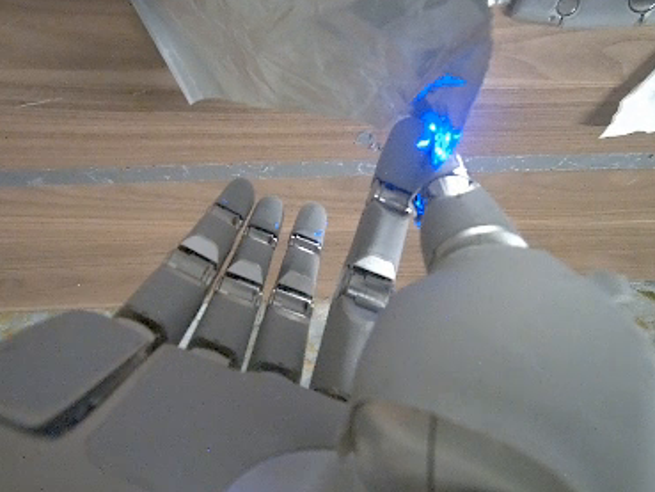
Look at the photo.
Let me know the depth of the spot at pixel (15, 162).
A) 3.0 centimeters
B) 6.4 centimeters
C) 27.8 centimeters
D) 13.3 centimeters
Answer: C
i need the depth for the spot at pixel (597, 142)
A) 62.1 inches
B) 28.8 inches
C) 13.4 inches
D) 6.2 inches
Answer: C
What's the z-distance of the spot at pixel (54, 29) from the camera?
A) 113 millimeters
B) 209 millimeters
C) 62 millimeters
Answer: B
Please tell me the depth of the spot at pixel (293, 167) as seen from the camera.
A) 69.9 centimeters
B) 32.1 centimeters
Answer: B
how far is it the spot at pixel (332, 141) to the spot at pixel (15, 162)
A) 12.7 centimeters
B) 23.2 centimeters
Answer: B
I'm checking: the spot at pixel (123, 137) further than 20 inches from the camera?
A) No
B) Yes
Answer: A
